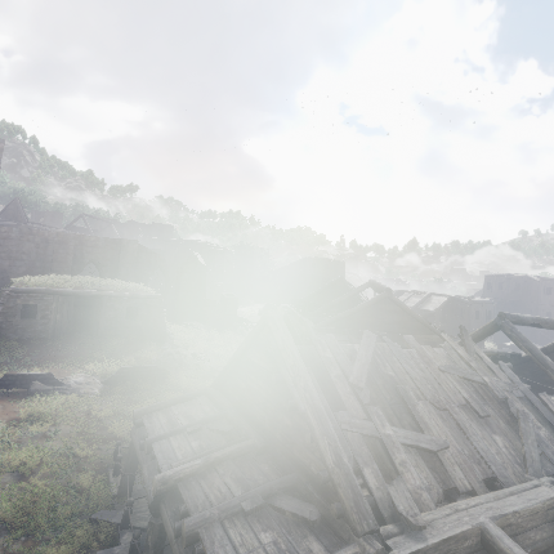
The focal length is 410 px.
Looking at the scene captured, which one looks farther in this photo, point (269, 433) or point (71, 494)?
point (71, 494)

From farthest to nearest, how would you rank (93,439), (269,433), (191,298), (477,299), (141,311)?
(477,299) → (191,298) → (141,311) → (93,439) → (269,433)

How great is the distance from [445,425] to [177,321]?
29.7 meters

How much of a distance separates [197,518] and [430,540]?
416cm

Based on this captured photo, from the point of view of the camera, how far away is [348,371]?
404 inches

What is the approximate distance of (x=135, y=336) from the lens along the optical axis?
87.1 ft

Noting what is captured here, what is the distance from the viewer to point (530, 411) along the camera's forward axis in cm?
1117

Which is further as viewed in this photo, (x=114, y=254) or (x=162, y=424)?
(x=114, y=254)

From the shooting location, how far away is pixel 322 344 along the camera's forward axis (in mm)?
10870

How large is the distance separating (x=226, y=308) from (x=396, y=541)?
3367 cm

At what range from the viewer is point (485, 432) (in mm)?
10026

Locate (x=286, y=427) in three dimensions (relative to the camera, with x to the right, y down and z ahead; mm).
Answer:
(252, 3385, 9734)

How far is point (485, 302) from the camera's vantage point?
4217cm

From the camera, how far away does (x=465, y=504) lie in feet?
26.6

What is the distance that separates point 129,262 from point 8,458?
70.1 ft

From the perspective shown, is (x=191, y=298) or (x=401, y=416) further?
(x=191, y=298)

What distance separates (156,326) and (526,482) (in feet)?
75.4

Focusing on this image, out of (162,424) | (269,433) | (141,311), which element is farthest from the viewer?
(141,311)

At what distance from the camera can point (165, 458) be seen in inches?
425

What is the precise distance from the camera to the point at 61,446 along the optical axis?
16158 millimetres

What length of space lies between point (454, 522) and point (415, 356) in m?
4.68

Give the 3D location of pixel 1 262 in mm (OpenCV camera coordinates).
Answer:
(-19202, -1152, 30193)

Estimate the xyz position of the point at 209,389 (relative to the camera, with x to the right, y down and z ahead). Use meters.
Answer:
(-2.24, 3.77, 14.52)
